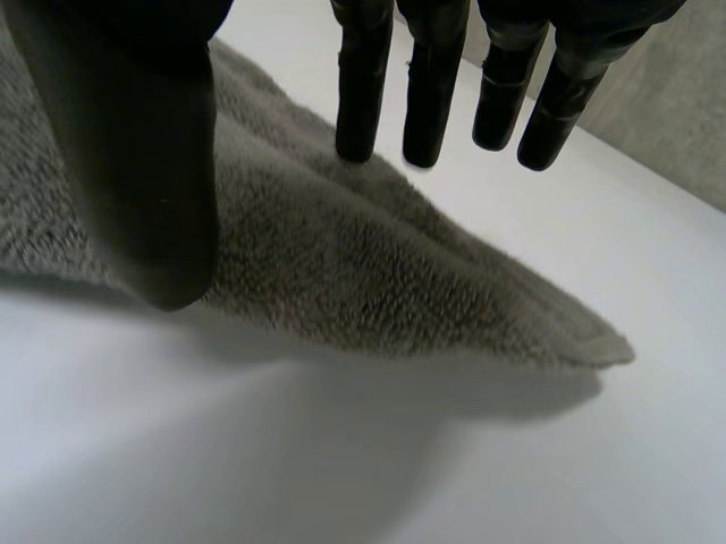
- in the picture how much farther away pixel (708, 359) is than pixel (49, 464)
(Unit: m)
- 0.136 m
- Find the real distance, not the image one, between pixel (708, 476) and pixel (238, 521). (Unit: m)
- 0.226 m
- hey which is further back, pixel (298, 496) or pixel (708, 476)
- pixel (708, 476)
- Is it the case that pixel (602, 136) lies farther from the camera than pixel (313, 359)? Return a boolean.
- true
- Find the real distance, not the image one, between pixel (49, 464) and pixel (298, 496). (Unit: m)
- 0.085 m
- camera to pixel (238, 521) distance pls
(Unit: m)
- 0.151 m
